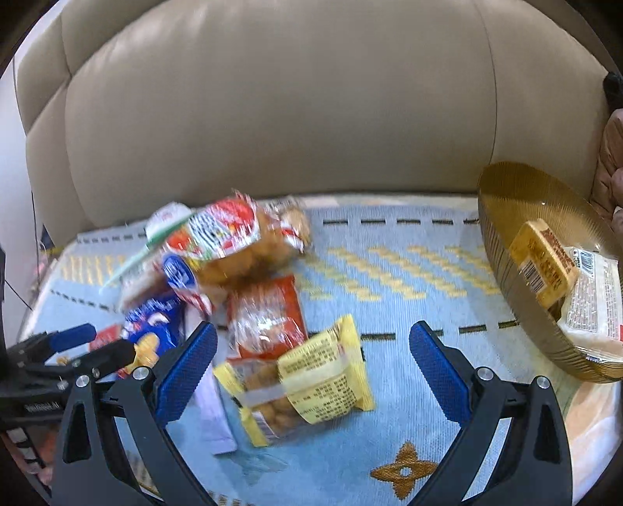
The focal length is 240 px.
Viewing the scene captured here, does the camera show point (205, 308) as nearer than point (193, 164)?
Yes

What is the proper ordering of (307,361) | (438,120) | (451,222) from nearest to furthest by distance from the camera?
(307,361)
(438,120)
(451,222)

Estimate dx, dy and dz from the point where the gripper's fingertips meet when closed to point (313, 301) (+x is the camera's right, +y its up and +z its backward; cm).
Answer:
(0.0, -0.3, -7.6)

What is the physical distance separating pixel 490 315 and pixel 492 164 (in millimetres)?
169

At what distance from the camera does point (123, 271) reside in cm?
25.7

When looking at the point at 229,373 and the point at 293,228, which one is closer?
the point at 229,373

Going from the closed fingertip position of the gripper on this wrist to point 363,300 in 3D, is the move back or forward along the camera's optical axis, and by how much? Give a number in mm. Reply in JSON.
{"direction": "forward", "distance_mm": 70}

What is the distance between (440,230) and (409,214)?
0.040 m

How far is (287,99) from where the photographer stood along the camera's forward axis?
19.5 centimetres

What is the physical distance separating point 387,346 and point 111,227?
1.545ft

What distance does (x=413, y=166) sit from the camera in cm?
22.3

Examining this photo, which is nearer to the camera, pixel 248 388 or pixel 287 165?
pixel 248 388

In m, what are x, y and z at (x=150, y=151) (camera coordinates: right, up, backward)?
(-0.208, 0.135, -0.237)

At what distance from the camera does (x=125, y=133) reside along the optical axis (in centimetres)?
22.1

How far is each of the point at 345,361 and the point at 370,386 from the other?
38 millimetres

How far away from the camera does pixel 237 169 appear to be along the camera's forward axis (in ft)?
0.819

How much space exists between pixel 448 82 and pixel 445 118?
3.9 cm

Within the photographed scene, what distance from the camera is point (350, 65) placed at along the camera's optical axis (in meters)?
0.164

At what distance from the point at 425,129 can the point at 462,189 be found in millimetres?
96

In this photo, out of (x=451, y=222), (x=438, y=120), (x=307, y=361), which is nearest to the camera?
(x=307, y=361)

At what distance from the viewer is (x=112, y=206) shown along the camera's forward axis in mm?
292

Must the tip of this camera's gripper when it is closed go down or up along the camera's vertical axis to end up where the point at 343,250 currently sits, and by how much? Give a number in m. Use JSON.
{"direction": "up", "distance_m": 0.042}

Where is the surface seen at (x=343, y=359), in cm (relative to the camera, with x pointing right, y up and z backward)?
(1.9, -6.3, -13.5)

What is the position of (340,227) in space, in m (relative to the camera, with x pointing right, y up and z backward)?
(0.031, 0.031, -0.258)

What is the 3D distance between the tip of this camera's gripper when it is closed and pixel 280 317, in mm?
44

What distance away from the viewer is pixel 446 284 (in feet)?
0.636

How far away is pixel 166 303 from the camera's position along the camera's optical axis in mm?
202
